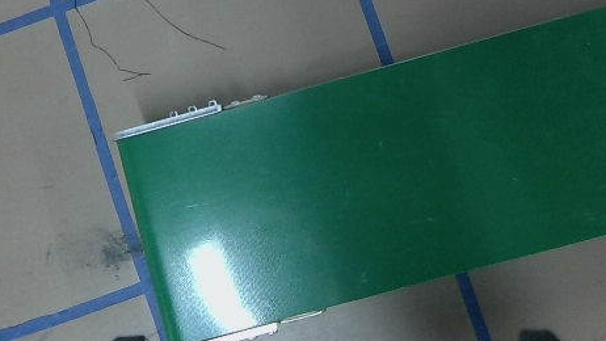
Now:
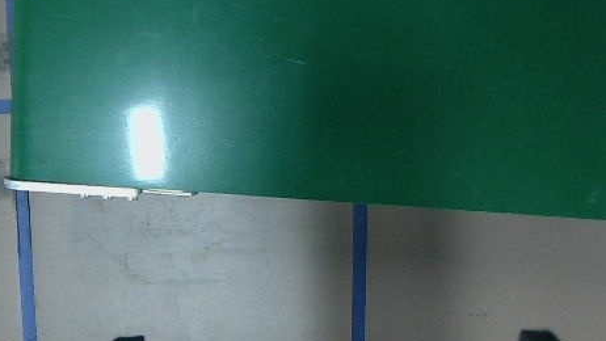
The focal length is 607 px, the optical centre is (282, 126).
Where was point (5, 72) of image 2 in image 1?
[129, 261]
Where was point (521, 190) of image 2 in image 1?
[594, 215]
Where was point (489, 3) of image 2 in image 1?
[506, 74]
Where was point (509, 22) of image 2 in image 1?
[528, 84]
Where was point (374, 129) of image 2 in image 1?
[453, 205]
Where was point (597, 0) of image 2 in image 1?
[590, 43]
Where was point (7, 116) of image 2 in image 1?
[141, 297]
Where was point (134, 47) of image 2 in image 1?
[238, 206]
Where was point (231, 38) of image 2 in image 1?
[312, 172]
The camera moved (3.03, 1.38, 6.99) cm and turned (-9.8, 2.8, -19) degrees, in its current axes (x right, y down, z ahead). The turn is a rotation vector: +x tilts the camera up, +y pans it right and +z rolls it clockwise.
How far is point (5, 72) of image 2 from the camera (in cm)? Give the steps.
Match in image 1: (129, 261)
Lens distortion: small
Without the rotation = (129, 261) rotated by (9.8, -2.8, 19) degrees = (81, 97)
Parallax in x = 81 − 5 = 76 px
Pixels from centre = 81 − 282 = -201 px
Depth = (focal length × move right − pixels from centre × move ahead) ÷ parallax = (607 × 3.03 − (-201) × 6.99) ÷ 76 = (1839.21 − (-1404.99)) ÷ 76 = 3244.2 ÷ 76 = 42.7 cm
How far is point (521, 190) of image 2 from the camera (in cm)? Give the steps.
Match in image 1: (594, 215)
Lens distortion: small
Without the rotation = (594, 215) rotated by (9.8, -2.8, 19) degrees = (524, 199)
Parallax in y = 199 − 190 = 9 px, too small to triangulate
Estimated depth ≈ 36.0 cm
